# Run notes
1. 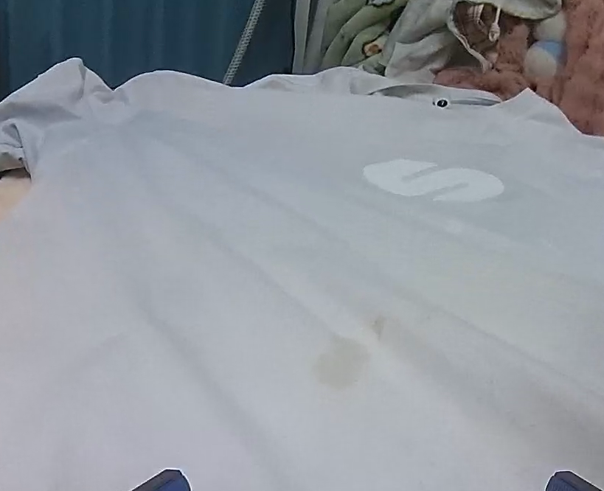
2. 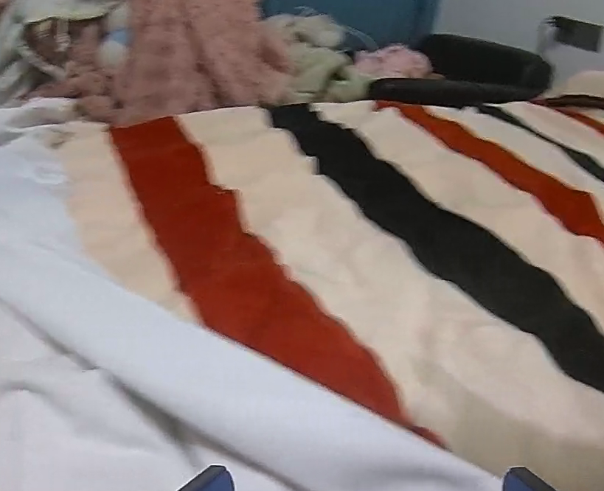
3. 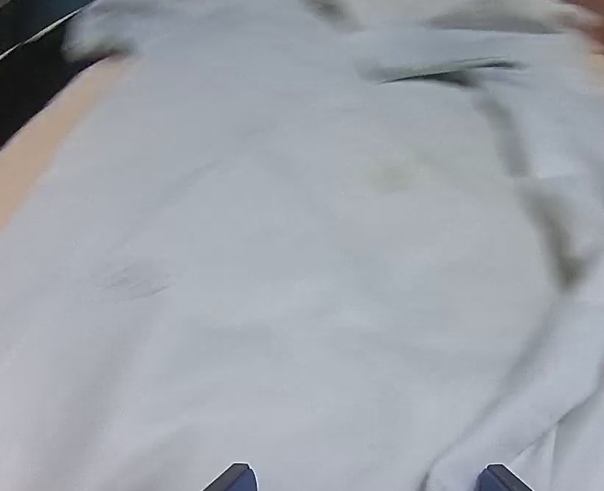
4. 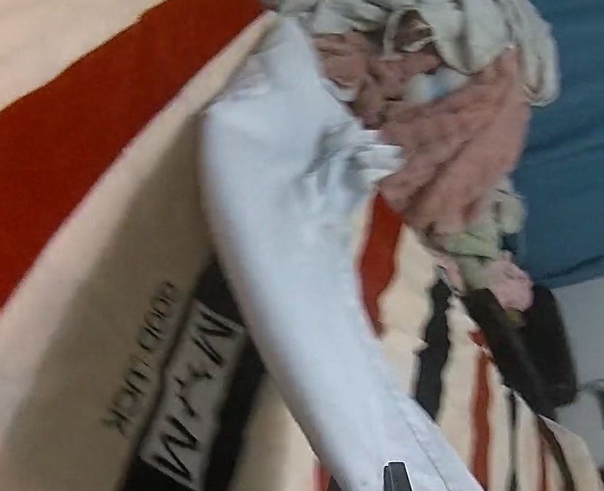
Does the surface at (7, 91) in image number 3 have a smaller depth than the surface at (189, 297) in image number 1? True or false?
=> false
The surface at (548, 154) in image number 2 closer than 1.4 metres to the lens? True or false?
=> true
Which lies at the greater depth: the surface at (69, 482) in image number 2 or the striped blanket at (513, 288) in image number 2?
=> striped blanket at (513, 288) in image number 2
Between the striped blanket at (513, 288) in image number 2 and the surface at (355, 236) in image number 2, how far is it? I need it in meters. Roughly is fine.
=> 0.13
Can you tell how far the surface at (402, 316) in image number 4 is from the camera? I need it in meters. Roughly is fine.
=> 0.78
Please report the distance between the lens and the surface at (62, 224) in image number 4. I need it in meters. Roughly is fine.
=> 0.34
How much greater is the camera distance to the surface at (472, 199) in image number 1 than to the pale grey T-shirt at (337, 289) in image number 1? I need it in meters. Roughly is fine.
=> 0.09
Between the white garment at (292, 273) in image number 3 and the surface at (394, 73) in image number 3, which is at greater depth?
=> surface at (394, 73) in image number 3
